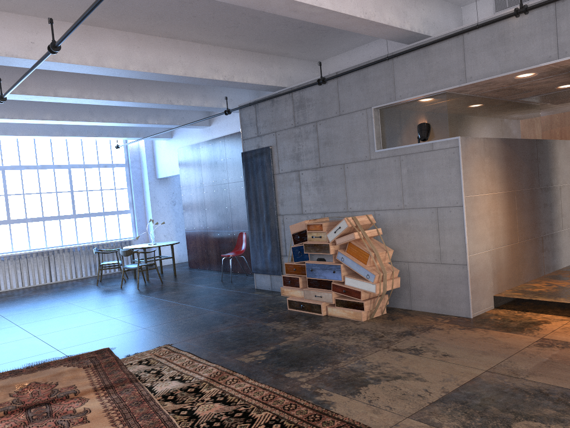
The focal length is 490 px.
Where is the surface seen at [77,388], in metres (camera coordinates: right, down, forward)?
(-2.09, 1.49, 4.51)

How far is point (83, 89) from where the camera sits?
310 inches

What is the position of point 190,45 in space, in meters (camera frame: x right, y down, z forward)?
(-1.67, -2.57, 7.10)

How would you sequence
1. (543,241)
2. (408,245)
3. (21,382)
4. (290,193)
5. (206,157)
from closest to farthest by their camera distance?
(21,382) → (408,245) → (543,241) → (290,193) → (206,157)

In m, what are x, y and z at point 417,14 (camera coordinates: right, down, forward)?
(1.35, -2.56, 5.99)

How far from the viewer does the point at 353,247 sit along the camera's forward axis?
20.4ft

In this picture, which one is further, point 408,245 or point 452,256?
point 408,245

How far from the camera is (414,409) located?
3.57m

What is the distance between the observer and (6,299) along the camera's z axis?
34.1ft

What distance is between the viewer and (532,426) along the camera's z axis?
10.4 feet

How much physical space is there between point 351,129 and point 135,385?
171 inches

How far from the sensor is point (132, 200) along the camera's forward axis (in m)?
14.1

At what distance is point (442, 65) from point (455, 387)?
12.2 feet

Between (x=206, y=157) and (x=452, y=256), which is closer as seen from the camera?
(x=452, y=256)

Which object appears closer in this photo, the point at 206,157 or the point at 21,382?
the point at 21,382

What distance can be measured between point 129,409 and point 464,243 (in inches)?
157

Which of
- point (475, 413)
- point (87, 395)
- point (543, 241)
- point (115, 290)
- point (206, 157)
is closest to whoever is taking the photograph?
point (475, 413)

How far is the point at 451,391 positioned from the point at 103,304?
22.9 ft

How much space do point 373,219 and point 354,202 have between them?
2.22ft

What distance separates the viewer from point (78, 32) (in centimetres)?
609

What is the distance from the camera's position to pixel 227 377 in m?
4.49

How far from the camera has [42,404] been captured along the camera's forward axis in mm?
4195

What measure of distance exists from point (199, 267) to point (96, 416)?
890 cm
